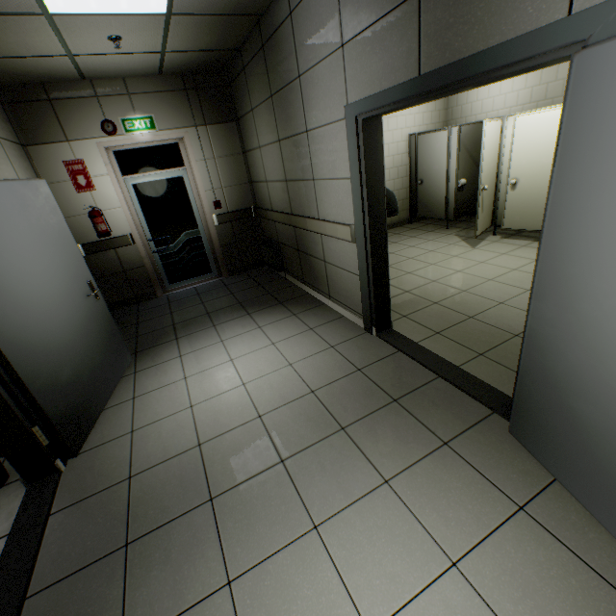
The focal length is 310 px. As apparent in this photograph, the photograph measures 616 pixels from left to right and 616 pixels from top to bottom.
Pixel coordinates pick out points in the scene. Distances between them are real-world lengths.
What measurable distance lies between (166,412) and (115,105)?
458 centimetres

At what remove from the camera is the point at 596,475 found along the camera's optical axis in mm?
1481

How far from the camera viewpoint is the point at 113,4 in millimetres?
2660

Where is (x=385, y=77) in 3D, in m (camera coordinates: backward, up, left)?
(-2.16, 1.62, -0.54)

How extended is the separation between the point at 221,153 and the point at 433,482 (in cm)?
561

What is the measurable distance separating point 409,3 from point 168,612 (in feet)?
11.6

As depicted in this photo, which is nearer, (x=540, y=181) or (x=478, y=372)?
(x=478, y=372)

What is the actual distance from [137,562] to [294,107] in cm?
408

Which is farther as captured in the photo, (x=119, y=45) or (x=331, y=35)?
(x=119, y=45)

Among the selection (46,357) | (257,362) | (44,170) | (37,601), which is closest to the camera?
(37,601)

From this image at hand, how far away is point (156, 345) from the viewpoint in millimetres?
3994

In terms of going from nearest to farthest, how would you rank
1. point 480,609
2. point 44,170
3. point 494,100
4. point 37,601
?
point 480,609 < point 37,601 < point 44,170 < point 494,100

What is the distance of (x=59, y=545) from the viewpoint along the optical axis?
1.87 meters

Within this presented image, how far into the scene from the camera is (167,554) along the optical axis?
1.72 metres

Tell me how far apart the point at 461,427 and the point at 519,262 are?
3487 millimetres

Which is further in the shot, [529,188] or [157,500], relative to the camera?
[529,188]

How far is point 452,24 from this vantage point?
1.65 metres

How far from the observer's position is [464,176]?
646 cm

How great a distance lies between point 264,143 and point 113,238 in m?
2.89

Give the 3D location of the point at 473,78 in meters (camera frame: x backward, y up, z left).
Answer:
(-1.63, 1.22, -0.87)

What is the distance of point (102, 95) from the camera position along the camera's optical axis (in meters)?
4.45

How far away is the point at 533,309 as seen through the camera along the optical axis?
5.34ft

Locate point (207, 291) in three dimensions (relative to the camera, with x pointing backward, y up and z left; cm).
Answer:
(-555, 30, 181)
